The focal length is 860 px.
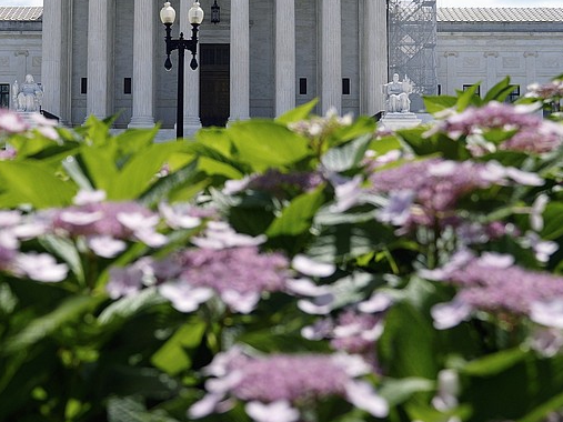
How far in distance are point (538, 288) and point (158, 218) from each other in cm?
68

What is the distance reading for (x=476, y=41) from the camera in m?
49.9

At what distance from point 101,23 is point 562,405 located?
41.7 meters

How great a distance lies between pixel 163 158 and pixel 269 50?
4362 centimetres

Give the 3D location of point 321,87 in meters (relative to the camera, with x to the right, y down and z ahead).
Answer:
(2.01, -6.34, 43.59)

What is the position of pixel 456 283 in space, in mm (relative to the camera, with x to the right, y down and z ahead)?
(308, 126, 1563)

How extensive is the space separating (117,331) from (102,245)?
186mm

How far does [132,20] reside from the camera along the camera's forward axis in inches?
1765

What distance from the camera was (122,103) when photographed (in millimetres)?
44214

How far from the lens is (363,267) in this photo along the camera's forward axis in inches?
88.8

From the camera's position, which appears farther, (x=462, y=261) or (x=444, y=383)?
(x=462, y=261)

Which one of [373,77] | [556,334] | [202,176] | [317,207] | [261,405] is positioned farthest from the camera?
[373,77]

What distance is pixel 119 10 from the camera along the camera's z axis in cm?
4485

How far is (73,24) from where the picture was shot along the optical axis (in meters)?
43.5

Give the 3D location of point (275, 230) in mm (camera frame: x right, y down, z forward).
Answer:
(-15, 42, 1965)

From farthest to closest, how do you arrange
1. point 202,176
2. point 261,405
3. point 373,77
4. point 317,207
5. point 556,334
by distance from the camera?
point 373,77 → point 202,176 → point 317,207 → point 556,334 → point 261,405

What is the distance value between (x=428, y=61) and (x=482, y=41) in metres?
5.37

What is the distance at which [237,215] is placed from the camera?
2.08 meters

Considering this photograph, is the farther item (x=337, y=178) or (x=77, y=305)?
(x=337, y=178)

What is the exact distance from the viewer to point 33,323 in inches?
51.6

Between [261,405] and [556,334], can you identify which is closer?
[261,405]

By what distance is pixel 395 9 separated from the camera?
47142 mm

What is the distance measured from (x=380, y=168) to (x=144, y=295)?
1.02 meters
